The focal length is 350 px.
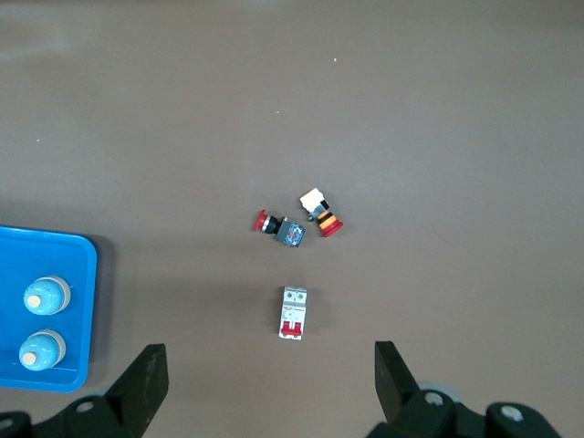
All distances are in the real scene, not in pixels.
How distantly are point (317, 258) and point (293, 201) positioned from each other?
4.11 inches

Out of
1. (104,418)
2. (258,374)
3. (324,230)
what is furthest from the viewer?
(258,374)

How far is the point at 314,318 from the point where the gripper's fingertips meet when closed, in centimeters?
45.1

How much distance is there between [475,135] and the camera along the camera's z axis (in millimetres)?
582

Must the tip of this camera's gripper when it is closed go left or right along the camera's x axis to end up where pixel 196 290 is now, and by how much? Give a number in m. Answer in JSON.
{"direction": "left", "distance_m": 0.155}

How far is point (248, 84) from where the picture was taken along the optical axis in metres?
0.580

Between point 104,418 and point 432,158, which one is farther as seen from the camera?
point 432,158

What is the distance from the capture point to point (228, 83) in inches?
22.85

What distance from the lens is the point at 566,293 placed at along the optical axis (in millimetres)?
594

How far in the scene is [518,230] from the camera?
0.589 m

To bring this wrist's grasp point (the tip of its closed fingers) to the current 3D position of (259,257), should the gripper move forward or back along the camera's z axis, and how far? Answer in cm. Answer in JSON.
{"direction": "forward", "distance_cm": 43.1}

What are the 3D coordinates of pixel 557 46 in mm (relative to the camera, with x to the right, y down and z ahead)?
(430, -284, 573)

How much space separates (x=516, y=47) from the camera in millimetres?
574

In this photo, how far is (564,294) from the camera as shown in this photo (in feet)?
1.948

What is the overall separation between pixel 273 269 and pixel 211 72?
1.124ft

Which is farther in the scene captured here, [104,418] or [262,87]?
[262,87]

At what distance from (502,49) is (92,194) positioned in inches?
28.43

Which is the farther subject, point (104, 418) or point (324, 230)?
point (324, 230)

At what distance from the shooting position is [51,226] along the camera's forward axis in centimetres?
59.5

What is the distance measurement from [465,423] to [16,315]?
0.736 m

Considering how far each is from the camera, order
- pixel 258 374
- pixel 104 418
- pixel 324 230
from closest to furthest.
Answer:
pixel 104 418, pixel 324 230, pixel 258 374

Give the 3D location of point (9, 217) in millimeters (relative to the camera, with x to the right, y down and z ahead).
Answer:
(-484, -5, 595)

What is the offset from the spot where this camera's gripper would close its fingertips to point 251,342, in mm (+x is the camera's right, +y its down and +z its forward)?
(-62, 149, 438)

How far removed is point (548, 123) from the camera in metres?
0.580

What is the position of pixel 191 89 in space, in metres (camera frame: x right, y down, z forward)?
(-0.170, -0.216, 0.581)

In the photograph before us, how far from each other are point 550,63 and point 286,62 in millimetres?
435

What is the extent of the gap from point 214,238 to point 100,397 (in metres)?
0.492
